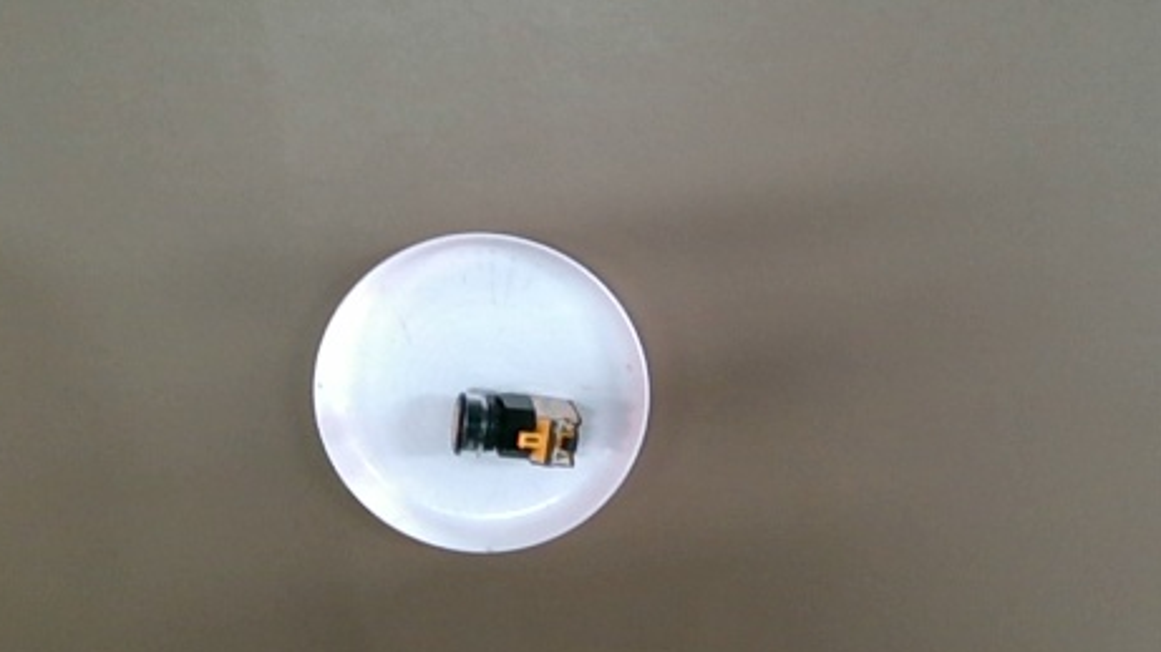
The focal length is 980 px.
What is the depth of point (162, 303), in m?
0.541
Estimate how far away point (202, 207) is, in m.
0.529
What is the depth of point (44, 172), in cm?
52.1
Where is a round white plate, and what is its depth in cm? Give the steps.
Pixel: (497, 313)
Edges: (316, 393), (648, 393)
Apparent size = 648 − 316 = 332 px
Actual size ≈ 18.6 cm
Depth = focal length × actual size / apparent size = 980 × 18.6 / 332 = 54.9 cm
